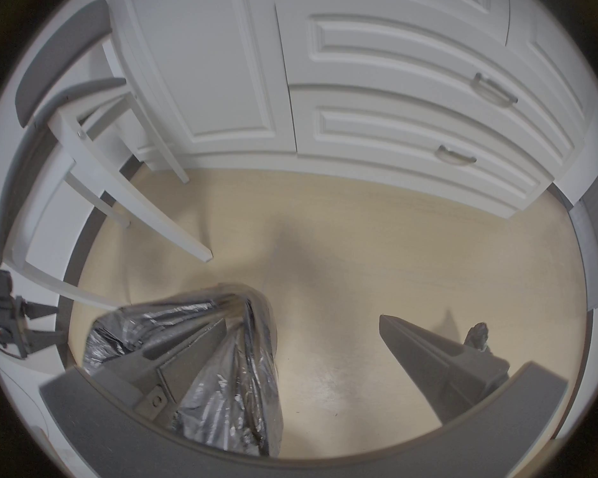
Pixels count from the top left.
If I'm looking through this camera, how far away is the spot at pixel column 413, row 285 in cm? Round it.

about 32 cm

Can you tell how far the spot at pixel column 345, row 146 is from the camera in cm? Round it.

about 36 cm

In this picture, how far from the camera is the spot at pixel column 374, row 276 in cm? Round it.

about 34 cm

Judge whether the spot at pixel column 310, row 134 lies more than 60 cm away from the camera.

no

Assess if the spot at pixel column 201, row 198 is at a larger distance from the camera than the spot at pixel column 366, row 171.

yes

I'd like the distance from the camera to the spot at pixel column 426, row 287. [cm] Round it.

about 31 cm

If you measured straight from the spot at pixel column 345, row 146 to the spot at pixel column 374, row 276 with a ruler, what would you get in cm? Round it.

about 31 cm

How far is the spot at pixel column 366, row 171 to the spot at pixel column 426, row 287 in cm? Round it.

about 34 cm

